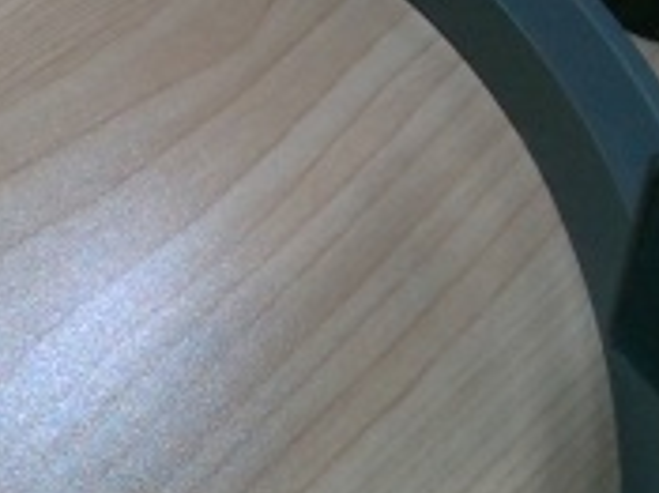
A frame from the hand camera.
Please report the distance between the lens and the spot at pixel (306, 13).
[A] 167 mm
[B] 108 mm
[A] 167 mm
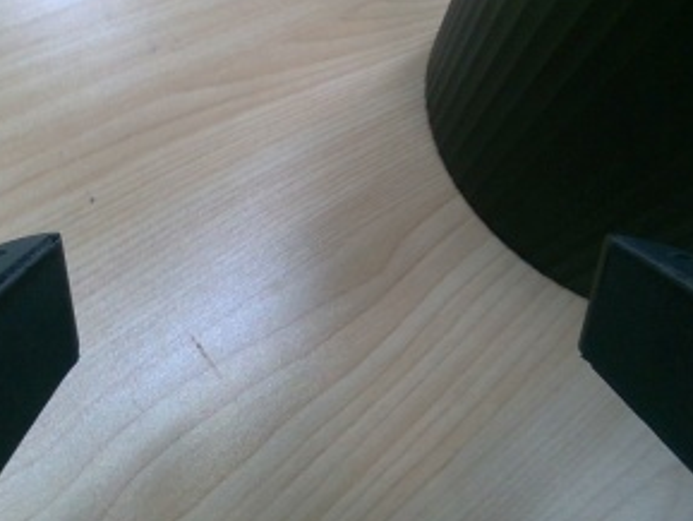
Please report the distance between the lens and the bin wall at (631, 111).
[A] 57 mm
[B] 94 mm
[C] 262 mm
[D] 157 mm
[D] 157 mm
